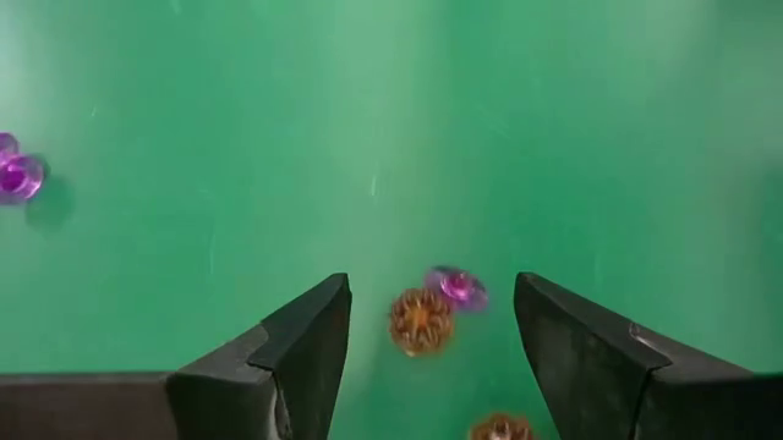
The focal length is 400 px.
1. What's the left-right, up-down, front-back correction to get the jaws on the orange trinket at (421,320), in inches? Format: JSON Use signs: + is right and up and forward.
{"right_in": 0.0, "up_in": -1.0, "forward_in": 0.9}
